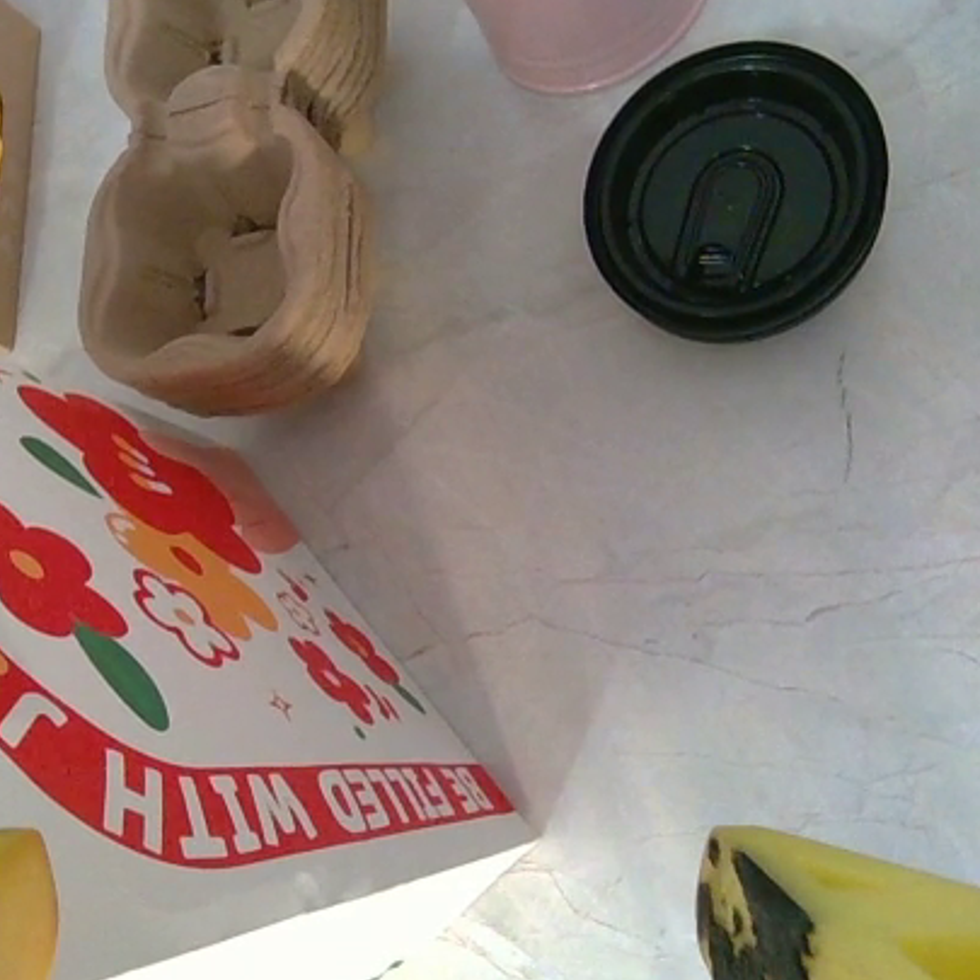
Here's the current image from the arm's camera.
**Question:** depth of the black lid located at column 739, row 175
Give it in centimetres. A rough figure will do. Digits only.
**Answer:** 31

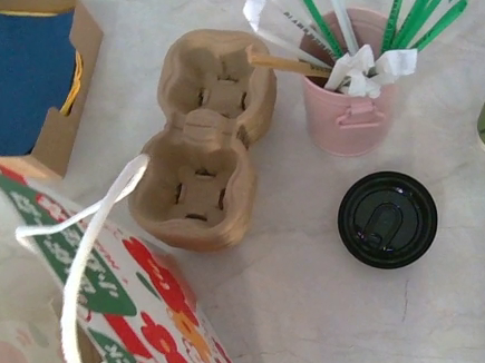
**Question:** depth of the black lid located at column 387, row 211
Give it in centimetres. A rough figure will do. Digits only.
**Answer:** 42

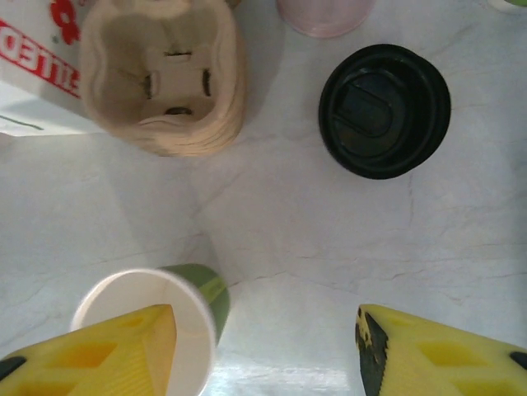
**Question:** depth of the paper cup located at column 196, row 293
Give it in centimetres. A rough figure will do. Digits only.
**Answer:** 19

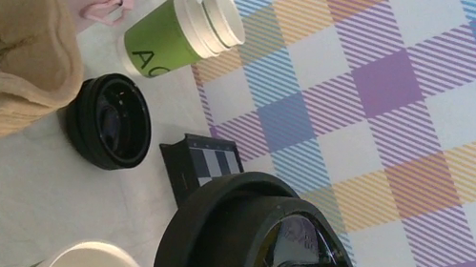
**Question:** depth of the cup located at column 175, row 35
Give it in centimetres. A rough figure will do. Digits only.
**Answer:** 43

